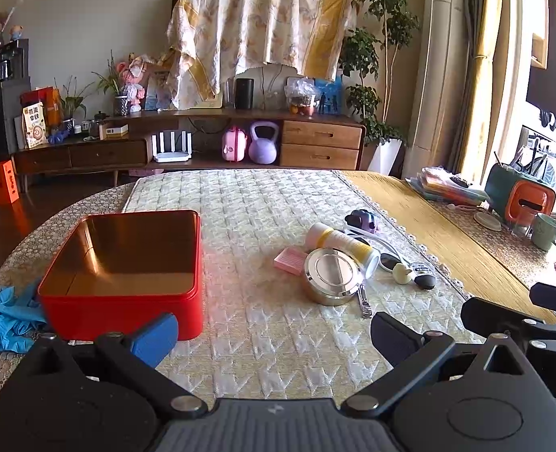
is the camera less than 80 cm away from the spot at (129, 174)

No

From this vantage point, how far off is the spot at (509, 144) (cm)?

That's 149.7 cm.

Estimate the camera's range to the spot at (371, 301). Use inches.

Estimated at 14.3 in.

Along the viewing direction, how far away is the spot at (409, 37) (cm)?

I'd estimate 153.8 cm.

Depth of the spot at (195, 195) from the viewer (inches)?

It's roughly 23.9 in from the lens.

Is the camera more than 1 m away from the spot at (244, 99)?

Yes

